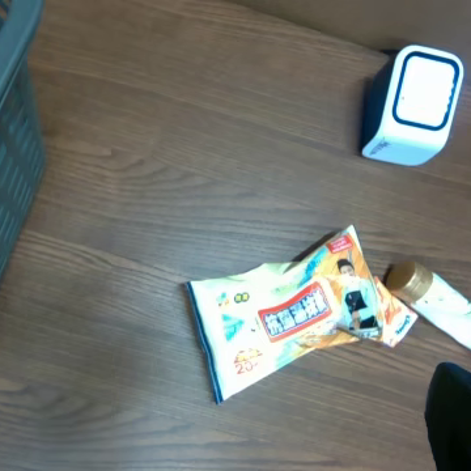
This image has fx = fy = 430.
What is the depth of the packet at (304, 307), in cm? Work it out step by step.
Physical span ~ 20.2 cm
Opposite edges: (202, 342), (374, 284)
Apparent span = sqrt((374 - 202)**2 + (342 - 284)**2) = 182 px
Depth = focal length * physical span / apparent span = 430 * 20.2 / 182 = 47.7 cm
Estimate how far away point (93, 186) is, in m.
0.509
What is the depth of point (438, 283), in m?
0.493
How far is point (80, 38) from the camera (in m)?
0.542
